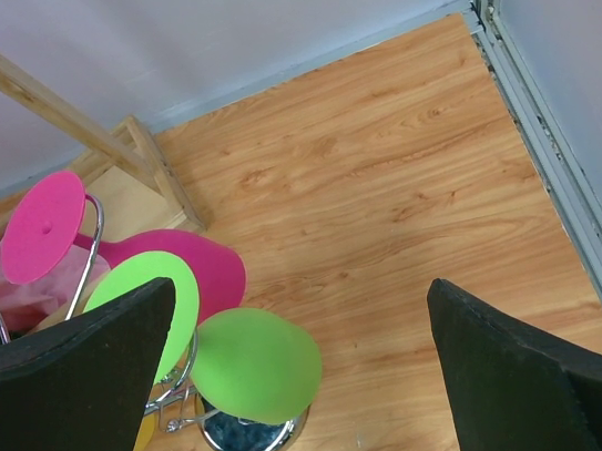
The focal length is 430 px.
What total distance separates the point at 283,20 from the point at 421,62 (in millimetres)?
211

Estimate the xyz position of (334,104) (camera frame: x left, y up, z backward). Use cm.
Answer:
(-5.0, 18.0, -64.6)

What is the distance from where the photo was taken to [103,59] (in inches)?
25.20

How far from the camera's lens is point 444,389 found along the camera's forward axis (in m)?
0.46

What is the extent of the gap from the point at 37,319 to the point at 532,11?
80.8cm

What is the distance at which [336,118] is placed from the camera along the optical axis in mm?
637

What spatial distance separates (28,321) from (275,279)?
382 mm

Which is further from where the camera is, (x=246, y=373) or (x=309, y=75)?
(x=309, y=75)

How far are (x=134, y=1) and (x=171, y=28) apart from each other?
58 millimetres

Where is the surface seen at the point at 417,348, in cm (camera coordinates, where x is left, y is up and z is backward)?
(-13.4, -14.2, -48.8)

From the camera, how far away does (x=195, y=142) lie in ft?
2.34

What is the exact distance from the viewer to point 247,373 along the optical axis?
0.28m

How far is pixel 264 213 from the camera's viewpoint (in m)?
0.62

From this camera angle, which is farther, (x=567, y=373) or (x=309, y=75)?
(x=309, y=75)

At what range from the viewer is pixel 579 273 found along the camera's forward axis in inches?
18.03

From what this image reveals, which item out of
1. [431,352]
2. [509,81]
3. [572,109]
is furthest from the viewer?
[509,81]

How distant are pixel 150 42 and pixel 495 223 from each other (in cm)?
53.2

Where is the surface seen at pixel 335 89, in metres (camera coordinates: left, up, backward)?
(-0.053, 0.206, -0.655)

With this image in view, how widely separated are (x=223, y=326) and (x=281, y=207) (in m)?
0.34

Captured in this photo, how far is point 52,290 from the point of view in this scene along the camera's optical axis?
2.192 ft

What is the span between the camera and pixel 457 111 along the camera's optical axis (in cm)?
57.4

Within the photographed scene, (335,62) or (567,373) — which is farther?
(335,62)

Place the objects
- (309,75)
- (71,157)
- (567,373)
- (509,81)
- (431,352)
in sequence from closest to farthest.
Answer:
1. (567,373)
2. (431,352)
3. (509,81)
4. (309,75)
5. (71,157)
